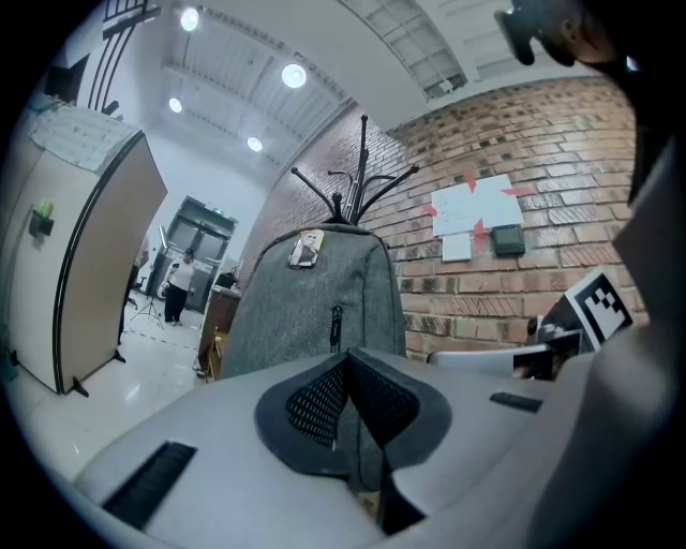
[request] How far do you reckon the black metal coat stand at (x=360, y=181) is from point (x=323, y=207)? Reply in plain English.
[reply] Measured point to point, the black metal coat stand at (x=360, y=181) and point (x=323, y=207) are 85.0 centimeters apart.
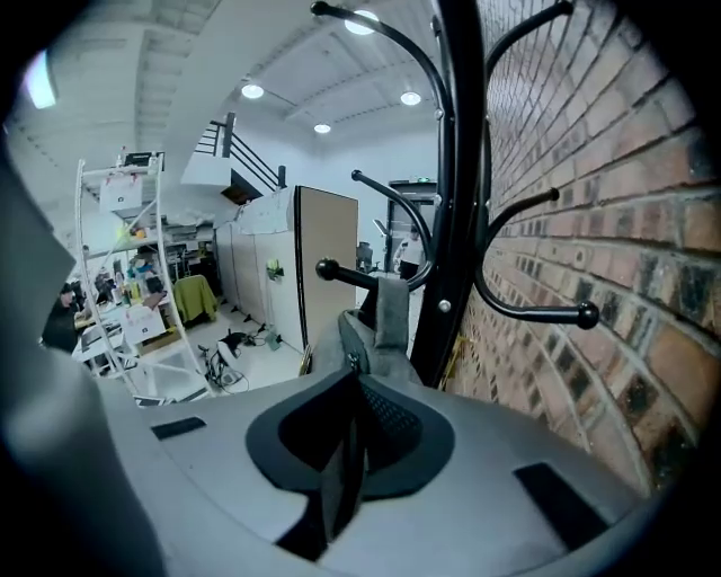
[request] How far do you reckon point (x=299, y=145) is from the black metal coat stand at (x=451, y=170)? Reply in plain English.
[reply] Measured point to point, point (x=299, y=145) and the black metal coat stand at (x=451, y=170) are 539.9 centimeters apart.
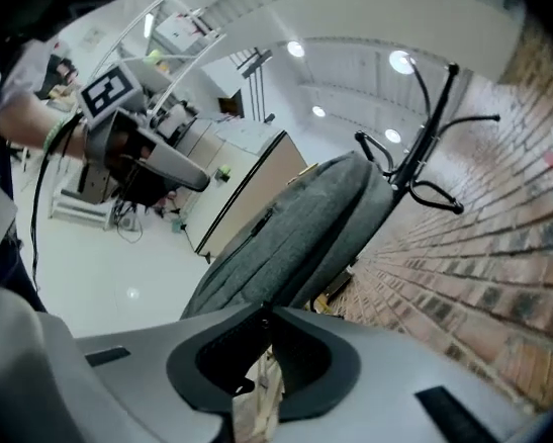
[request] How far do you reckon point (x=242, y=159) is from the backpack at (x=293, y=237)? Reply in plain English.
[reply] Measured point to point, point (x=242, y=159) and the backpack at (x=293, y=237) are 174.5 centimeters apart.
